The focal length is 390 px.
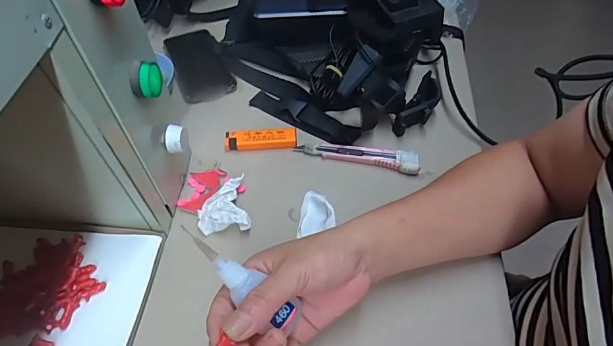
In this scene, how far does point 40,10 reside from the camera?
20.5cm

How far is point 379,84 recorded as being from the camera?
1.490 feet

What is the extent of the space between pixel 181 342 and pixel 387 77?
34.5 centimetres

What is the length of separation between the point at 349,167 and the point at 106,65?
0.850ft

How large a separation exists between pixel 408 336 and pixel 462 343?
44 millimetres

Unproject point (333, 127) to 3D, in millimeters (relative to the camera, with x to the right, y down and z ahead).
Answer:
(31, -54, 459)

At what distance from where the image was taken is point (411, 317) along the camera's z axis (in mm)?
336

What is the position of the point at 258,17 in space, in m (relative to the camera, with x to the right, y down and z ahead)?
(-0.064, -0.207, 0.524)

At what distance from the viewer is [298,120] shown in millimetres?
466

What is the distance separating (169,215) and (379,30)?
12.97 inches

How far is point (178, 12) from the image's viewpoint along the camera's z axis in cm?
60.5

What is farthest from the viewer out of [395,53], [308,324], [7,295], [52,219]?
[395,53]

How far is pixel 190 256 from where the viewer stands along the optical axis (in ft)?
1.24

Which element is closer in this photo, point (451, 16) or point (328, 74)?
point (328, 74)

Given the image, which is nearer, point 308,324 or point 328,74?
point 308,324

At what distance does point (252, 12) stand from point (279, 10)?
0.124 feet

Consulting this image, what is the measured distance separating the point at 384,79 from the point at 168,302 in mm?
326

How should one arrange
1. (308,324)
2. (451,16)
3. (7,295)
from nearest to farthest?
(308,324)
(7,295)
(451,16)

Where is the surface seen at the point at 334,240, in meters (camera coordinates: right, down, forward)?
(0.021, 0.050, 0.290)

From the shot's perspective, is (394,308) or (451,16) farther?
(451,16)

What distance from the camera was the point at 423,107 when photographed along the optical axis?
17.26 inches

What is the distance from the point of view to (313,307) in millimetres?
294

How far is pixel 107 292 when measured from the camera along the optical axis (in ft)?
1.10
